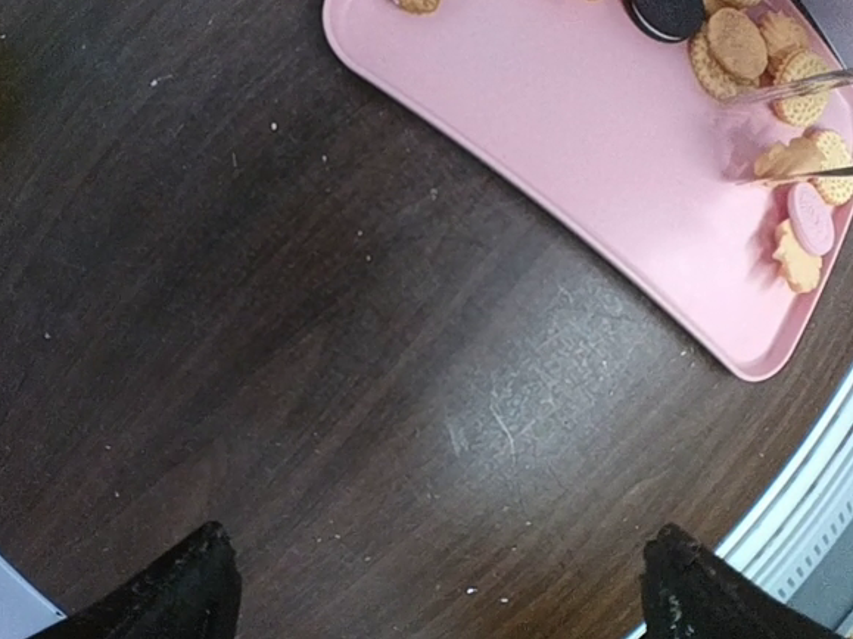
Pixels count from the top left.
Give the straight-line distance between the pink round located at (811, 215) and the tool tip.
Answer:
272 mm
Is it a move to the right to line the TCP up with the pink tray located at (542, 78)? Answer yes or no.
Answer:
yes
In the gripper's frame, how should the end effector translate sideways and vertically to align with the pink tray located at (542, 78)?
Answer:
right 46 mm, up 95 mm
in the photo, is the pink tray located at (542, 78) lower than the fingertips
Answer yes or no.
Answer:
no
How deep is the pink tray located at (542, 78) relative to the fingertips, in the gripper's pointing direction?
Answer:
171 mm
